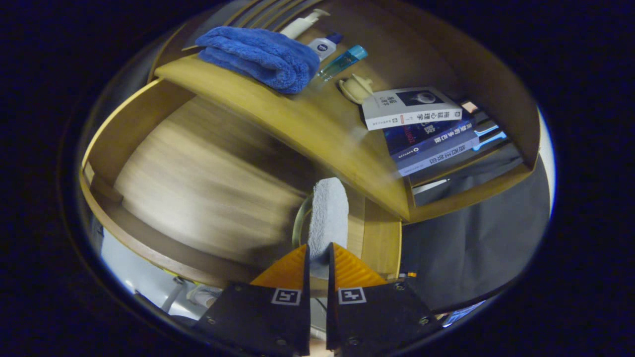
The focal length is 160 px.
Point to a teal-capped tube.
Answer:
[342, 60]

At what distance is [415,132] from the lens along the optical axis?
336mm

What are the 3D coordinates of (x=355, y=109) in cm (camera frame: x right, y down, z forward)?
(8.4, -21.0, 34.8)

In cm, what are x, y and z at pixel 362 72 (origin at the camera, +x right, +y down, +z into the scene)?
(12.0, -37.0, 34.5)

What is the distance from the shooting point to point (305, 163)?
31.3 cm

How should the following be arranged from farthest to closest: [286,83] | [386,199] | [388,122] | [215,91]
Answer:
[388,122] → [386,199] → [286,83] → [215,91]

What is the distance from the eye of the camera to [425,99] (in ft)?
0.91

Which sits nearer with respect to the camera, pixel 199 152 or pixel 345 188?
pixel 199 152

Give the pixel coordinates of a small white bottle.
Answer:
(325, 45)

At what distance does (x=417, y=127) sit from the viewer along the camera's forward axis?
33.5 centimetres

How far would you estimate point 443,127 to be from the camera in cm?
27.3

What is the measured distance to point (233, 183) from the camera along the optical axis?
20.9 cm

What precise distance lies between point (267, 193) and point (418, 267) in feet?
3.57

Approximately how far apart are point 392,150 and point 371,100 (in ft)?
0.53

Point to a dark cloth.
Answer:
[471, 238]

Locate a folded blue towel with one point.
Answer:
[261, 54]

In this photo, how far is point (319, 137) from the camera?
0.19 m

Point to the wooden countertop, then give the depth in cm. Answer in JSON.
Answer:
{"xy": [297, 119], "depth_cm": 17.7}

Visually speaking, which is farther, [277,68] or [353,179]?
[353,179]

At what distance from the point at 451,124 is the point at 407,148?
13.9cm

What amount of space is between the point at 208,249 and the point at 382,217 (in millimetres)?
350

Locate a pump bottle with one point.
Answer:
(304, 23)

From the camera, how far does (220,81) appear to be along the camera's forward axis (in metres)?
0.11
